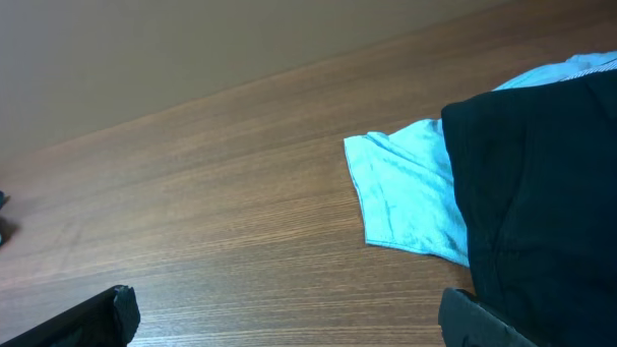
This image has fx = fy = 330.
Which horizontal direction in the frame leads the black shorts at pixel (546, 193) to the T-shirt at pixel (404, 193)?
left

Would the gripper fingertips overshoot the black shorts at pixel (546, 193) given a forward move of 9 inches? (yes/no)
yes

